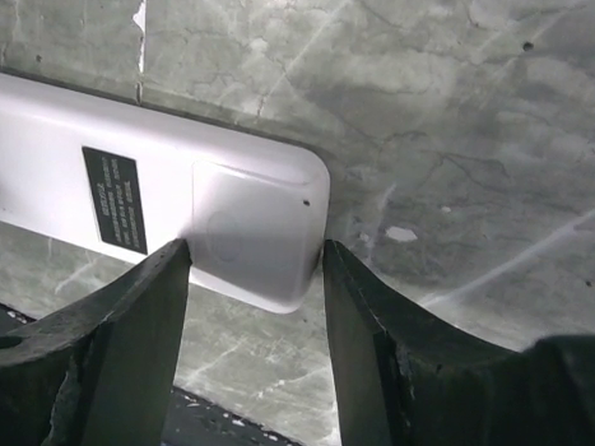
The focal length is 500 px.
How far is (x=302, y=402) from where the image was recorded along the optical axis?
213 millimetres

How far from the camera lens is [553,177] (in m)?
0.121

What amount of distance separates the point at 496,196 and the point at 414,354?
7.4 cm

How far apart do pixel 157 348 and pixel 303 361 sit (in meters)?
0.100

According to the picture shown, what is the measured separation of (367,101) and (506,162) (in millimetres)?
36

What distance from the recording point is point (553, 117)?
0.112 meters

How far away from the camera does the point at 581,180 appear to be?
0.120 m

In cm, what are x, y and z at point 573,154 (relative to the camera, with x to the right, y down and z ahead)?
(6.3, -1.6, 11.6)

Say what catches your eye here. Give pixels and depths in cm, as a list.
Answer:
- black label [115,198]: 14.6 cm
- outlined panel [243,224]: 13.8 cm

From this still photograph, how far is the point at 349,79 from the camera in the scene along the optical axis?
0.397ft

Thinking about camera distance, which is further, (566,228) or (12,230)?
(12,230)

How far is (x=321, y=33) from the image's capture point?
11.6 cm

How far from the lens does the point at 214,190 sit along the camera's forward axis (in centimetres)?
13.3

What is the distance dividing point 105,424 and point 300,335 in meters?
0.117

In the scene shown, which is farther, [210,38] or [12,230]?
[12,230]

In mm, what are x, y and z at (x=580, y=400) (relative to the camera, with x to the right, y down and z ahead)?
(18, 11, 33)

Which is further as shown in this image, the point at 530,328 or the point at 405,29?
the point at 530,328

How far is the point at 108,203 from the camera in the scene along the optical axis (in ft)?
0.487
